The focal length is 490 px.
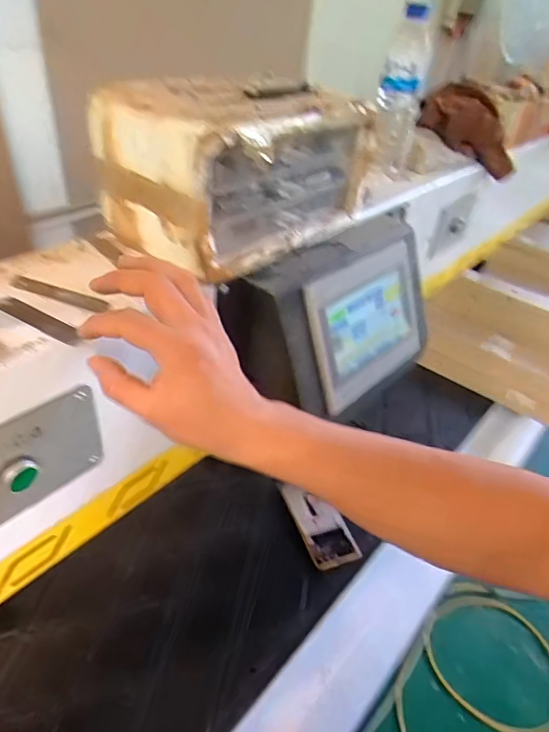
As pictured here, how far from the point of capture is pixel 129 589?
0.70 m

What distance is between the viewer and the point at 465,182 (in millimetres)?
869

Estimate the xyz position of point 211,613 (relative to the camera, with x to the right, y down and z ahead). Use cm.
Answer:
(-9.0, 35.4, 70.8)

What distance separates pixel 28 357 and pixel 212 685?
0.50 meters

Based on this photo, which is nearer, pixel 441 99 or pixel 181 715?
pixel 181 715

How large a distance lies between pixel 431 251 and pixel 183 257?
1.968 ft

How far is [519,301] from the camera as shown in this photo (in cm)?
120.1

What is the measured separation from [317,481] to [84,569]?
49.4 centimetres

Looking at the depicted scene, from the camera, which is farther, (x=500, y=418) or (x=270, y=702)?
(x=500, y=418)

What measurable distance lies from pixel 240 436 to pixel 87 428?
166mm

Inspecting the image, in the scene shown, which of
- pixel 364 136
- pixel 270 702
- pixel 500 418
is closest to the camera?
pixel 364 136

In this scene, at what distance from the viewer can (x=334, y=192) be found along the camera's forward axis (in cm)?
58.2

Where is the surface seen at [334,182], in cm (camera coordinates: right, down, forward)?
(6.9, -21.2, 57.2)

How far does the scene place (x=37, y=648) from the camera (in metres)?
0.63

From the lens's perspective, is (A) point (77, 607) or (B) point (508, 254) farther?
(B) point (508, 254)

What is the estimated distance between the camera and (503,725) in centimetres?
138.2

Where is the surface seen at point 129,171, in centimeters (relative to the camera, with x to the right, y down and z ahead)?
(-13.2, -17.6, 44.7)

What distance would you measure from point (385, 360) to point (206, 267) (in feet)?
0.94

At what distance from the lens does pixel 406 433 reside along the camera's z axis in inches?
41.75

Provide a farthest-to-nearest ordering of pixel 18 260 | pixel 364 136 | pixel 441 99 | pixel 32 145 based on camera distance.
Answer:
1. pixel 32 145
2. pixel 441 99
3. pixel 364 136
4. pixel 18 260

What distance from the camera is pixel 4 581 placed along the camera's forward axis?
0.45 m

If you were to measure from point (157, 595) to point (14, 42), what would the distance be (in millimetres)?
1324

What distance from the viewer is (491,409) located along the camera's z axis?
1107 millimetres
